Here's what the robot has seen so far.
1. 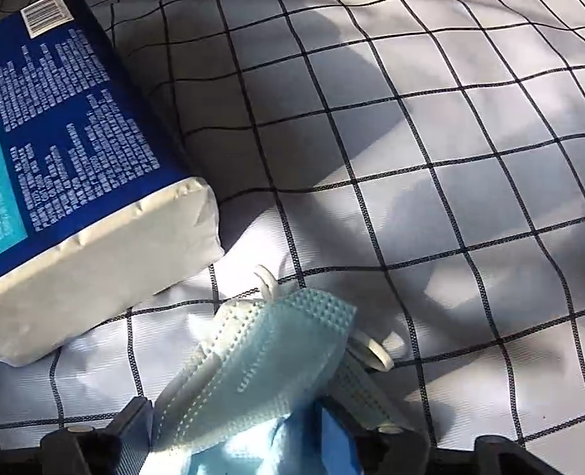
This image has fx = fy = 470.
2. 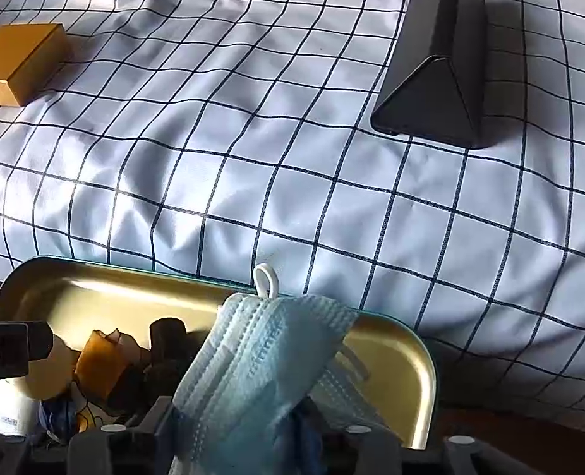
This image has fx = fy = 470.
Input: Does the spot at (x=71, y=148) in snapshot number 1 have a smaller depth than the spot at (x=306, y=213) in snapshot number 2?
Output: Yes
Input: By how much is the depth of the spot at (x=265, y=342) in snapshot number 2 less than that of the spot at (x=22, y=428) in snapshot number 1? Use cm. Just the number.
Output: 3.3
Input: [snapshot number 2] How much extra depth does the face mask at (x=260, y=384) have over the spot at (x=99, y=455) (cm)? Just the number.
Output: 4.0
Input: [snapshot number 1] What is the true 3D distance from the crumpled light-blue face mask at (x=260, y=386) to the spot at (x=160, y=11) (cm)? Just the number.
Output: 24.6
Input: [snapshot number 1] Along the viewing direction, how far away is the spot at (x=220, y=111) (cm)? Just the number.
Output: 21.8
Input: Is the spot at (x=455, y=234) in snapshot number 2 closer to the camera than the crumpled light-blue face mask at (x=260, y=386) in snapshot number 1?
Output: No
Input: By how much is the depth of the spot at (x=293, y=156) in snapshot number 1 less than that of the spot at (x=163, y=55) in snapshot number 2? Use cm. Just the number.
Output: 16.4
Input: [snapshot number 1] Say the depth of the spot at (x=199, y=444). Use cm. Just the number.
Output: 11.1
